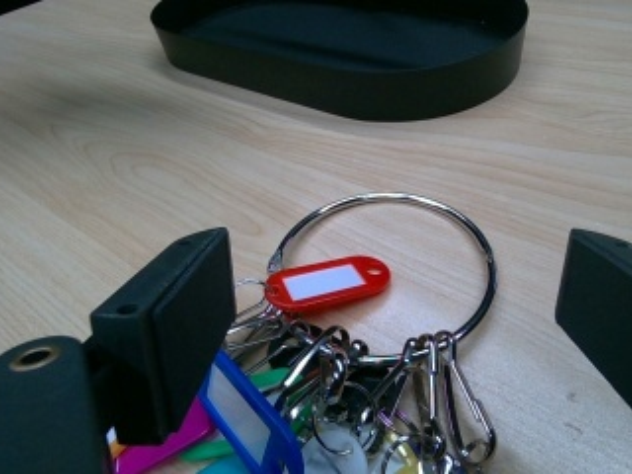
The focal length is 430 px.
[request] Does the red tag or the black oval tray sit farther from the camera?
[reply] The farther one is the black oval tray.
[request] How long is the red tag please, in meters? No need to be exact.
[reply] 0.05 m.
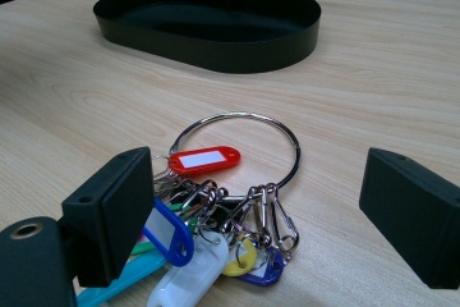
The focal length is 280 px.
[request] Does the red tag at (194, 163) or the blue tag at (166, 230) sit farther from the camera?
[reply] The farther one is the red tag.
